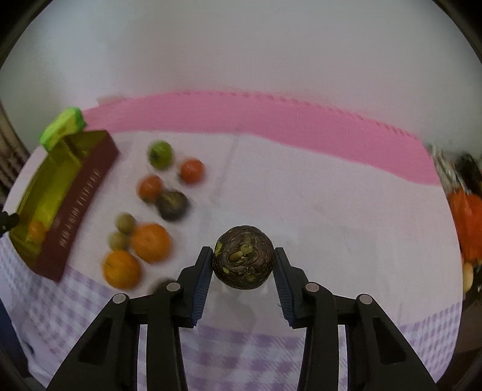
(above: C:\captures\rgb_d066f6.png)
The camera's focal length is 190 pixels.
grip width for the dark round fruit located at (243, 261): 36 mm
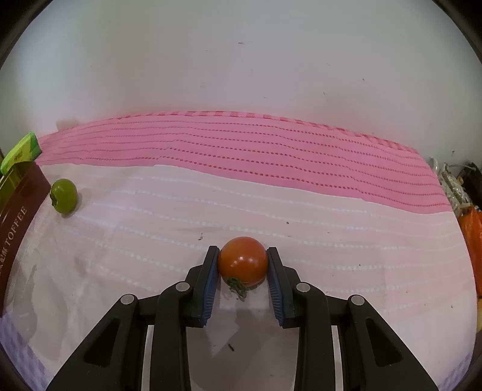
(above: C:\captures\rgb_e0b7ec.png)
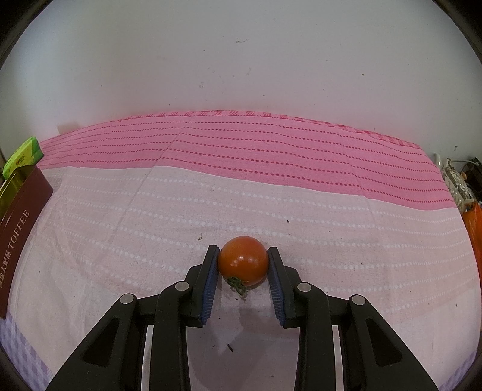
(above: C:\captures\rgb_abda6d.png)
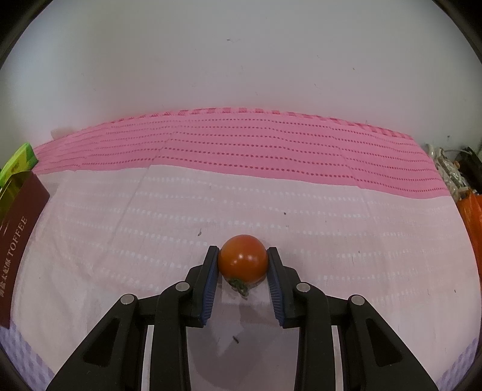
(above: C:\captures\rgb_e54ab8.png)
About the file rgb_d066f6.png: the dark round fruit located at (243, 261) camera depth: 100 mm
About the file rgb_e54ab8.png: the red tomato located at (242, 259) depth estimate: 101 mm
